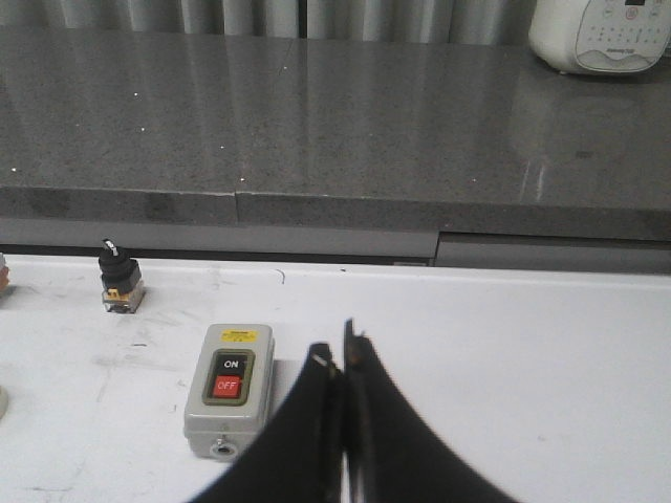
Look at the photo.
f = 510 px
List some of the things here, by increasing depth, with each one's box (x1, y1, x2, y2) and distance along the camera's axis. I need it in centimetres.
gray switch box: [183, 324, 274, 461], 37.9 cm
white rice cooker: [529, 0, 671, 74], 80.8 cm

